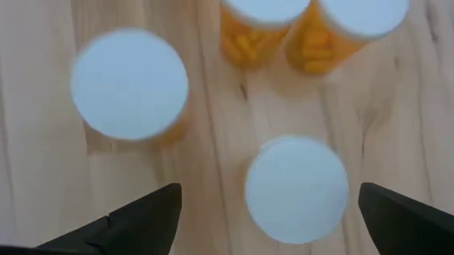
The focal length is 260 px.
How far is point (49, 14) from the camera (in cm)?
16.4
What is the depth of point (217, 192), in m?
0.17
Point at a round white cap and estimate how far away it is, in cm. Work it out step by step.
Pixel: (367, 19)
Opposite edges: (326, 19), (403, 19)
Apparent size = 403 - 326 = 77 px
Actual size: about 3.7 cm
Distance from the camera = focal length * actual size / apparent size = 260 * 3.7 / 77 = 12.5 cm
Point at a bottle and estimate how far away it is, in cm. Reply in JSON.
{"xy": [341, 23], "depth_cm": 12.0}
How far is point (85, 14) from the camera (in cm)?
16.7
